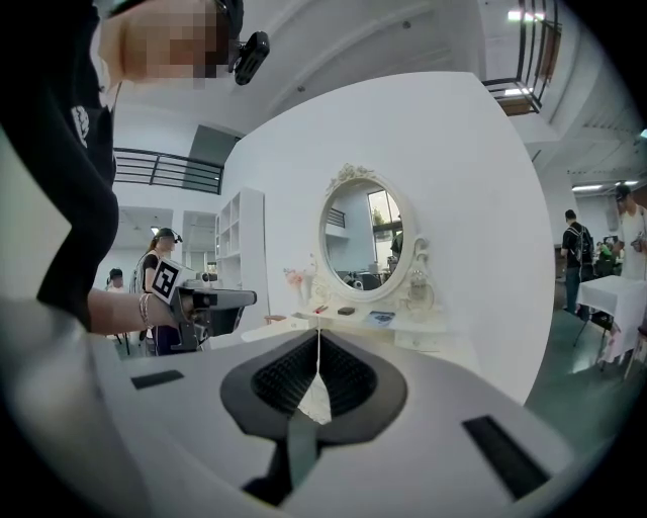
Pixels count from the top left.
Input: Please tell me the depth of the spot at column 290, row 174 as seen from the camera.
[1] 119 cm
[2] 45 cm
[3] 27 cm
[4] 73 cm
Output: 1
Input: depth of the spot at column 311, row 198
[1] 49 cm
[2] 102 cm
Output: 2
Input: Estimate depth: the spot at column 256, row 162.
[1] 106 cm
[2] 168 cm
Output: 2
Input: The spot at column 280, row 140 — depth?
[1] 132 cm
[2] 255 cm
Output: 1
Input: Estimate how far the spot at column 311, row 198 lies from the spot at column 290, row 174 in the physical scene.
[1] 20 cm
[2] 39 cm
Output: 2
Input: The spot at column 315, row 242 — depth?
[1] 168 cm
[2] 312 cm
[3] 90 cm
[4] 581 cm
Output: 3
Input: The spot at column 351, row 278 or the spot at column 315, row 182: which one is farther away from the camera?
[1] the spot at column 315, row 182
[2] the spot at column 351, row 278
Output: 1
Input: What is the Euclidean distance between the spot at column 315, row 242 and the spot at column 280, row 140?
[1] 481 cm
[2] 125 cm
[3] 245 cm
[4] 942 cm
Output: 2
